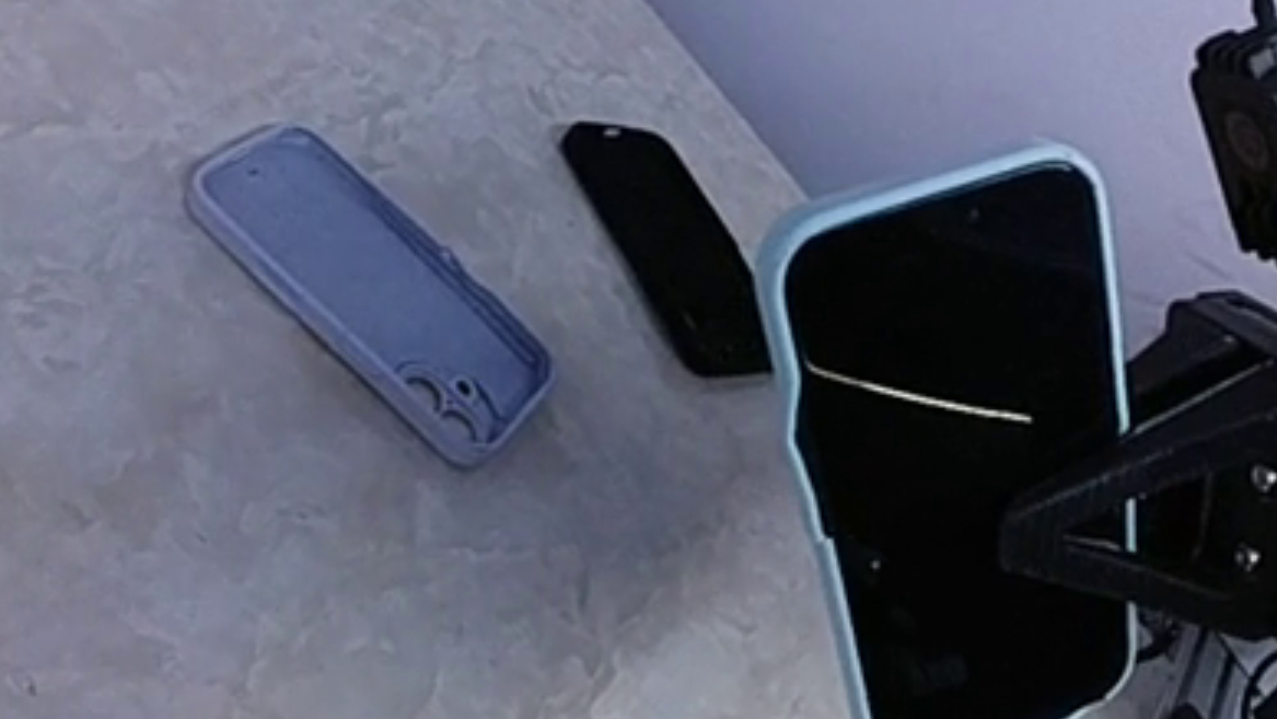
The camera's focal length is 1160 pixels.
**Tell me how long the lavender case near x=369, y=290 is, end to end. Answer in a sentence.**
The longest side of the lavender case near x=369, y=290 is approximately 155 millimeters.

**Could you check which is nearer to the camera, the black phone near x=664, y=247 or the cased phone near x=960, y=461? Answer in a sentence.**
Checking the black phone near x=664, y=247 against the cased phone near x=960, y=461, the one with less depth is the cased phone.

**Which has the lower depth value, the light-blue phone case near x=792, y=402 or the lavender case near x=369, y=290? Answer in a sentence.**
Of the light-blue phone case near x=792, y=402 and the lavender case near x=369, y=290, the camera is closer to the light-blue phone case.

